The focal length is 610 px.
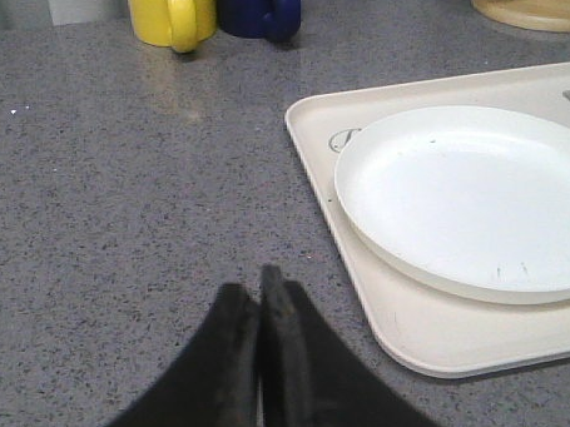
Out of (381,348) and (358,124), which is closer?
(381,348)

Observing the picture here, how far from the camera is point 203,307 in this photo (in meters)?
0.345

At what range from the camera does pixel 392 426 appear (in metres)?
0.072

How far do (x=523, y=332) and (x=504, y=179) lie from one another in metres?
0.131

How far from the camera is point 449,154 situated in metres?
0.452

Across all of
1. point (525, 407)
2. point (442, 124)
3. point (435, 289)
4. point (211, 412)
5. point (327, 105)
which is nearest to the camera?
point (211, 412)

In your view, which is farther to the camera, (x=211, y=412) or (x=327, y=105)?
(x=327, y=105)

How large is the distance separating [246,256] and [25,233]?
146 millimetres

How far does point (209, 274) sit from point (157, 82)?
25.5cm

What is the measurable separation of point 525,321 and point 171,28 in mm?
394

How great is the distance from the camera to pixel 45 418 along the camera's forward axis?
292mm

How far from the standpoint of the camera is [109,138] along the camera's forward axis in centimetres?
47.9

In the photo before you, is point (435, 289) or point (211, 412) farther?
point (435, 289)

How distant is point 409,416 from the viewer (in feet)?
0.244

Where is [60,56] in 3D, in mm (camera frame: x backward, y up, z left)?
(-594, 155, 222)

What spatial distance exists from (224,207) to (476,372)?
18.7 centimetres

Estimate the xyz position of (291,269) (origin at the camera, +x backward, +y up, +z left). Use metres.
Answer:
(-0.367, -0.033, -0.004)

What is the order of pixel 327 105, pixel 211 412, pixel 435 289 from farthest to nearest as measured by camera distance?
pixel 327 105 > pixel 435 289 > pixel 211 412

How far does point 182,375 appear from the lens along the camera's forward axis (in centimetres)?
8.5

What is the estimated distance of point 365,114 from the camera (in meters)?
0.499

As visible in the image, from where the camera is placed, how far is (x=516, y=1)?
648mm

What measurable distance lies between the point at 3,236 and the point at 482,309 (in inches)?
11.60

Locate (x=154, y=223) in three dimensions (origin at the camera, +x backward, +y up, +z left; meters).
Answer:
(-0.400, -0.007, 0.085)
